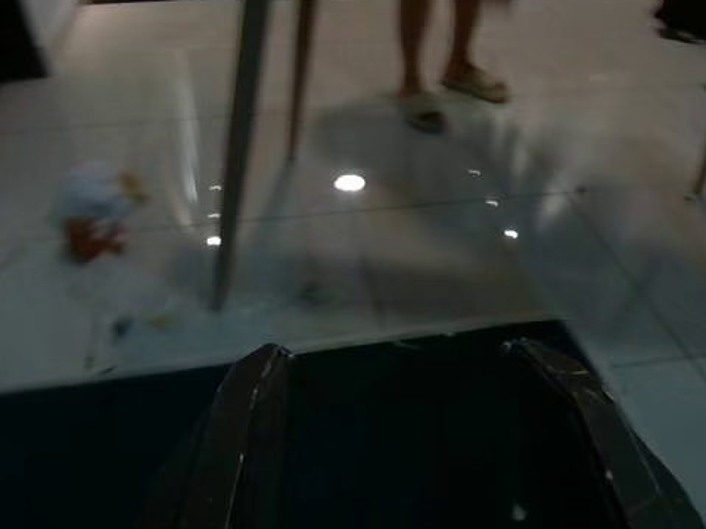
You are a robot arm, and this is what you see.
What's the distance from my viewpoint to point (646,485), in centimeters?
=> Maybe 7.1 cm.
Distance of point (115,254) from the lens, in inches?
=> It's about 51.8 in away.
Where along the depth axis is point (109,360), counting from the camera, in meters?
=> That's 1.082 m.
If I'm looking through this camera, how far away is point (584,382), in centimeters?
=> Its depth is about 8.9 cm.
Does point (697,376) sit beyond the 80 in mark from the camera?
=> no
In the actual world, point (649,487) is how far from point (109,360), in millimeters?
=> Close to 1127 mm.
